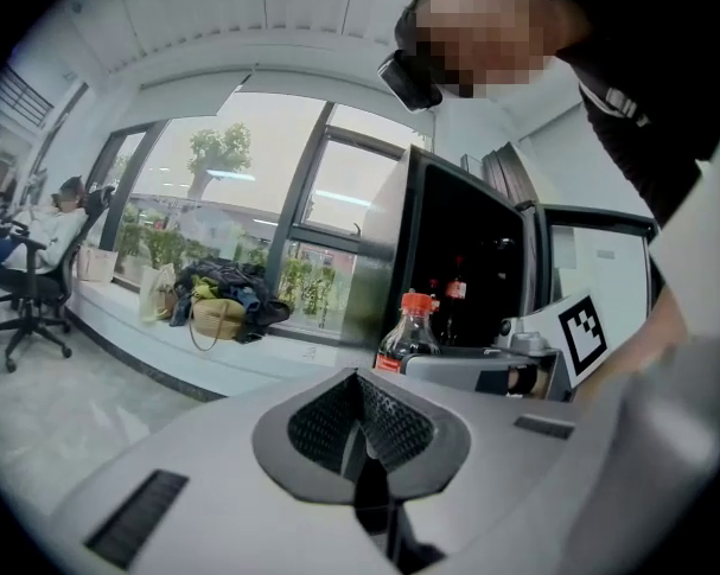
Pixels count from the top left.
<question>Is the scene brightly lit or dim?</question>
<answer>It is brightly lit, with daylight coming through the large windows.</answer>
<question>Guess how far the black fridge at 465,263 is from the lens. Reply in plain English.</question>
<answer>Looking through the camera, the black fridge at 465,263 is about 48.9 centimeters away.</answer>
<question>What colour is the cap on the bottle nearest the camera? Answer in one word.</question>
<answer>Red</answer>
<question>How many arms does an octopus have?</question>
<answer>An octopus has eight arms.</answer>
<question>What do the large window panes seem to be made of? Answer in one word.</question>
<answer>Glass</answer>
